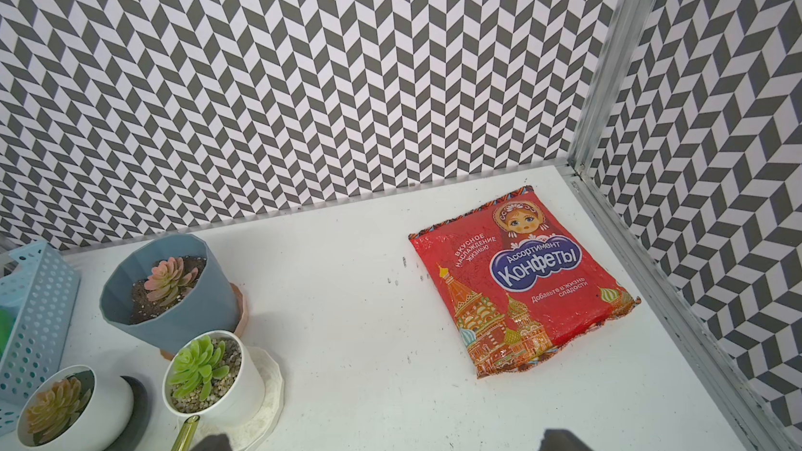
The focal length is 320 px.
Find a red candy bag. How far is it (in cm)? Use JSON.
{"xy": [526, 290], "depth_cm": 41.4}
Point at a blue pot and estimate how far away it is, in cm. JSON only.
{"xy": [209, 310], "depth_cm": 42.7}
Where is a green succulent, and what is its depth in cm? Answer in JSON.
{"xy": [196, 360], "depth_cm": 35.2}
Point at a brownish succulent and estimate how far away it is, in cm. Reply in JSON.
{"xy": [167, 278], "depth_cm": 41.7}
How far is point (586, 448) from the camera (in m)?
0.078
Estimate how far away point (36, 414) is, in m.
0.375
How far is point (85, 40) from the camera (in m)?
0.443
